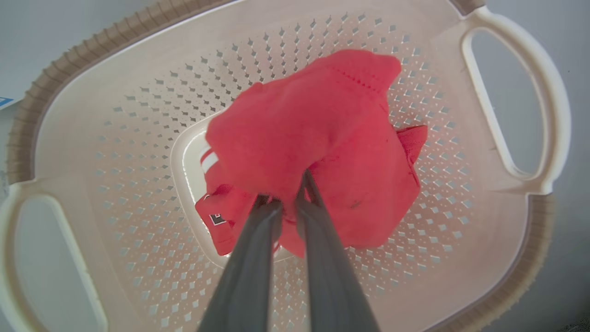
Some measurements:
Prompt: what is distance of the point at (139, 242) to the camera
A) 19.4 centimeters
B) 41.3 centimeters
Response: A

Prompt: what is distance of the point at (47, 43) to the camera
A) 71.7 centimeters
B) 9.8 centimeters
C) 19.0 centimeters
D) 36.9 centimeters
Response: C

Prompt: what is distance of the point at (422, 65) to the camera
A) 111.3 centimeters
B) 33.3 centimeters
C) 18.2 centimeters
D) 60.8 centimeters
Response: C

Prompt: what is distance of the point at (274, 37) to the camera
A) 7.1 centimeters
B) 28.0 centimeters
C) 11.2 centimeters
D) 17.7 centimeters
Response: D

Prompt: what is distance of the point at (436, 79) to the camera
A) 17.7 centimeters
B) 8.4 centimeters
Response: A

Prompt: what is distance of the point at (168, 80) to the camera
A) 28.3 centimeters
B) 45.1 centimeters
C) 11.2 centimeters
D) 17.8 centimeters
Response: D

